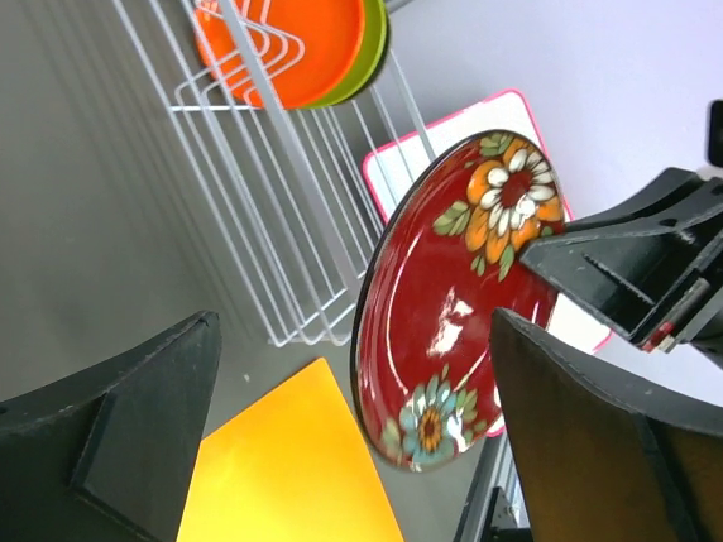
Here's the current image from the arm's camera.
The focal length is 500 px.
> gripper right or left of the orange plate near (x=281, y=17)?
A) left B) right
B)
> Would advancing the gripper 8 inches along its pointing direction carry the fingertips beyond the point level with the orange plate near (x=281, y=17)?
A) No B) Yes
A)
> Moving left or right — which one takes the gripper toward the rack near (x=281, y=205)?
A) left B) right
A)
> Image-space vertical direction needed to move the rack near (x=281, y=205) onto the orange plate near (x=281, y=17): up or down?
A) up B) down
A)
